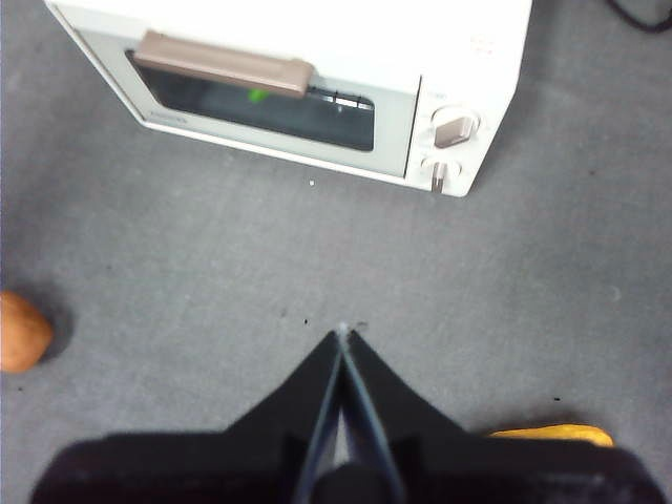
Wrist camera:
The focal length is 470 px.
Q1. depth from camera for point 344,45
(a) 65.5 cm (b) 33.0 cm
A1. b

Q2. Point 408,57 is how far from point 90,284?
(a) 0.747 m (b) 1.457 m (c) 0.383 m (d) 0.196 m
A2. c

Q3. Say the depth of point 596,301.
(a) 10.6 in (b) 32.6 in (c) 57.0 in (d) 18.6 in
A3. d

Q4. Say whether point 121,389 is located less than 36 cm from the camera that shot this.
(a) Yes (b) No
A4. b

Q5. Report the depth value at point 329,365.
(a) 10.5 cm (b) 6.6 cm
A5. a

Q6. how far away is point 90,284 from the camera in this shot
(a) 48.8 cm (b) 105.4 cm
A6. a

